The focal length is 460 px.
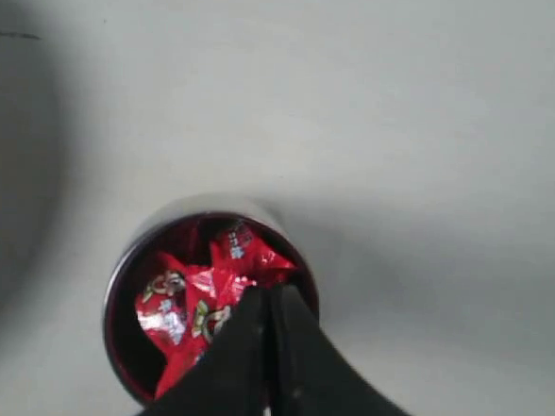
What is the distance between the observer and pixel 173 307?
0.473ft

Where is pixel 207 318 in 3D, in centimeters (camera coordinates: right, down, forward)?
(-2.1, 3.3, 14.2)

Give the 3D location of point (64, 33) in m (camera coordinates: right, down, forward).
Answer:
(-0.095, -0.078, 0.206)

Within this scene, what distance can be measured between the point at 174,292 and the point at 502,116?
0.625ft

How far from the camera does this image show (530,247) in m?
0.247

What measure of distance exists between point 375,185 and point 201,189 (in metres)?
0.085

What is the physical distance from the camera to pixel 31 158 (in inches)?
8.12

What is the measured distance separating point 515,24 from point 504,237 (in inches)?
4.32

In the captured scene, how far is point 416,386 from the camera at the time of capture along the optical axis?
241 mm

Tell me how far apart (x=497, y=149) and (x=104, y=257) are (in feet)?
0.660

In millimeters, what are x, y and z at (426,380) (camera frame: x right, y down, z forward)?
(75, 87, 242)

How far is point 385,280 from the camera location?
9.26 inches

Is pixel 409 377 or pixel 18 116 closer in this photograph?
pixel 18 116

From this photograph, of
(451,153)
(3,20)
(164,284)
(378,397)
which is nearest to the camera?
(378,397)

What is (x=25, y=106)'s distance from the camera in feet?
0.672

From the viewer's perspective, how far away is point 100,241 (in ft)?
0.698

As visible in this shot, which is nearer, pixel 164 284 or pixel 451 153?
pixel 164 284

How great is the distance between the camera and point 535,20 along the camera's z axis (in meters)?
0.241

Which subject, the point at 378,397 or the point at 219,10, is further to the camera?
the point at 219,10

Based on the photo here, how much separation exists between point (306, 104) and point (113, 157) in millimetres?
94

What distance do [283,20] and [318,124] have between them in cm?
5.2

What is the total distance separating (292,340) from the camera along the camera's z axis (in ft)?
0.291

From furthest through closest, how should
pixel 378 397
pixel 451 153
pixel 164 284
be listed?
pixel 451 153, pixel 164 284, pixel 378 397
